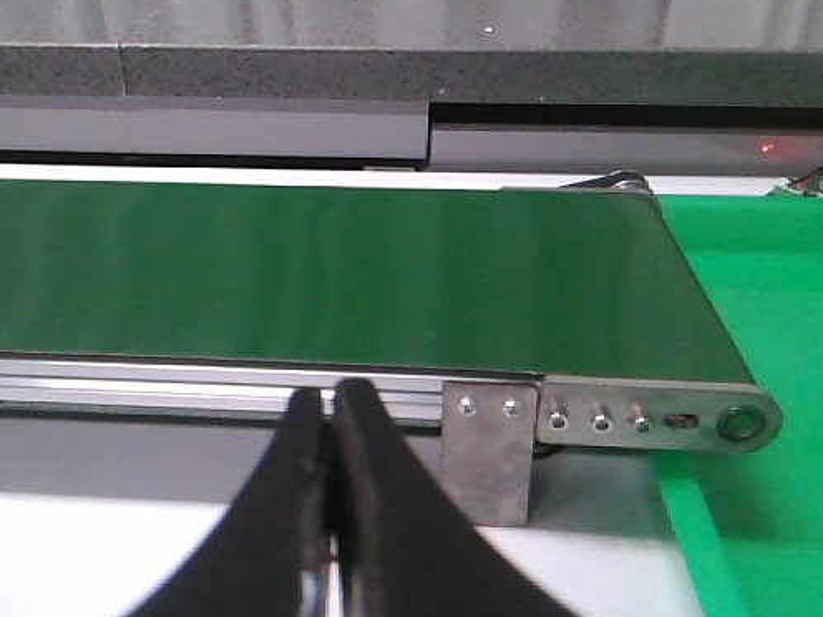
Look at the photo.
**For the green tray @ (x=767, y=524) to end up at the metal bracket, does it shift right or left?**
Left

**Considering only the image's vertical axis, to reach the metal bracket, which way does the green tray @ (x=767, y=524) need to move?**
Up

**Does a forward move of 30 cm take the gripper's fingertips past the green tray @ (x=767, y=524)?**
Yes

